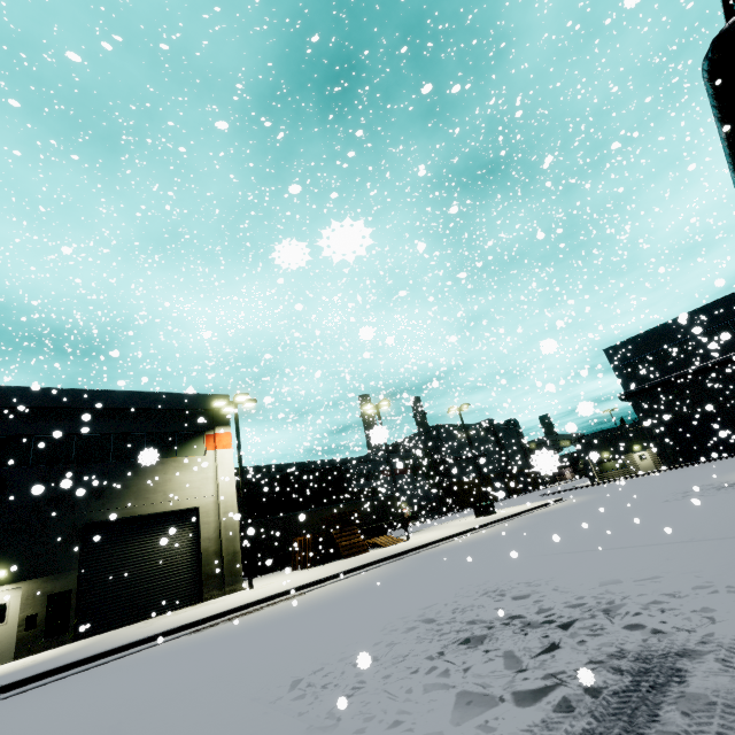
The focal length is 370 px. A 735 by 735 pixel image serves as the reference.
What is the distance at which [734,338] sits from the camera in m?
37.8

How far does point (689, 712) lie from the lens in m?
3.08

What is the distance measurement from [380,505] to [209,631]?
25206 millimetres

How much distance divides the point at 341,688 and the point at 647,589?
5184 millimetres

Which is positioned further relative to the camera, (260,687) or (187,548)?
(187,548)

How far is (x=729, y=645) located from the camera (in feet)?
12.9

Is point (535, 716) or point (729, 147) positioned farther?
point (729, 147)

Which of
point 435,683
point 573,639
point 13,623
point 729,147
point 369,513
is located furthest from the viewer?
point 369,513

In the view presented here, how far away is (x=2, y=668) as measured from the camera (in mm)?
11992

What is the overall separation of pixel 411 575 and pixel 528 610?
7056 millimetres

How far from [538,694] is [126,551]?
1955 cm

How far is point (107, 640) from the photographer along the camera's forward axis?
1278 cm

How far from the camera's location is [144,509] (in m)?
18.2

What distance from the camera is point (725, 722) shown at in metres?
2.87

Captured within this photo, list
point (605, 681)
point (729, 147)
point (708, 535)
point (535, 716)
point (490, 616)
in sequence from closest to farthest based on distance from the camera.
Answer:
point (535, 716) < point (605, 681) < point (490, 616) < point (708, 535) < point (729, 147)

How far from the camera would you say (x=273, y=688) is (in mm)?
5746

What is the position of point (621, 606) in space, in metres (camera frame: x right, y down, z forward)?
(3.92, 3.69, 5.66)

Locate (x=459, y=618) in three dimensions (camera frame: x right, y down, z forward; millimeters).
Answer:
(1752, 4756, 6965)

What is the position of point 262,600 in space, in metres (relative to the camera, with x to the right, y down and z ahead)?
(-3.99, 8.83, 13.95)

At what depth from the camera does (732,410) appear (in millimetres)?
37406

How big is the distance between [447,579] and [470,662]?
6.25 m

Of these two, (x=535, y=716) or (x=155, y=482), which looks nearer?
(x=535, y=716)

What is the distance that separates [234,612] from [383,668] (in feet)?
33.5
